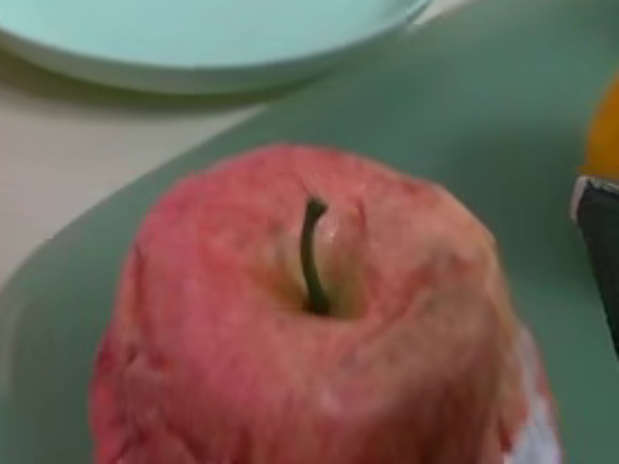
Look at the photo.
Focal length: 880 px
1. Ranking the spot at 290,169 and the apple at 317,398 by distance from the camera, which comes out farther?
The spot at 290,169
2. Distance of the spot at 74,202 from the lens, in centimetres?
22.1 cm
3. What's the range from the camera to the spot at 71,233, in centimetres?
21.2 cm
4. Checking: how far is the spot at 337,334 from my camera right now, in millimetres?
122 mm
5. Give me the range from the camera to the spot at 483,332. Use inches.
4.8 in
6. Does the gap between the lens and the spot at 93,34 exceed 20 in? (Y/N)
N
